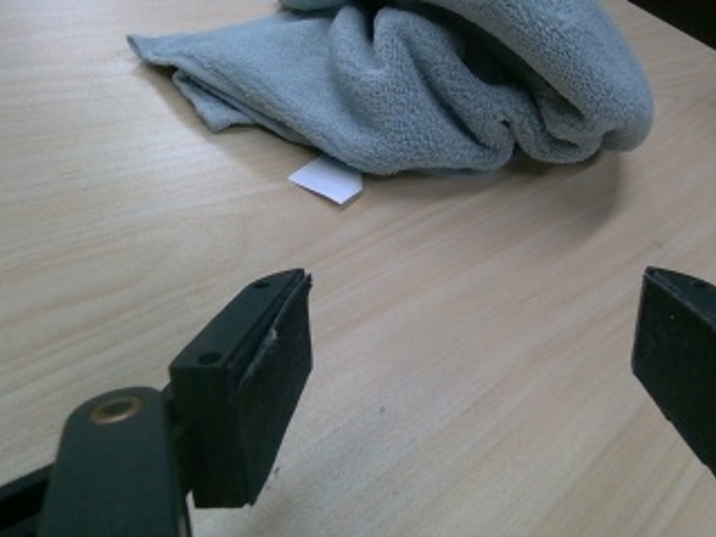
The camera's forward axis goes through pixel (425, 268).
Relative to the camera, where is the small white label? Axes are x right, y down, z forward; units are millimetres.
-44, -40, 218

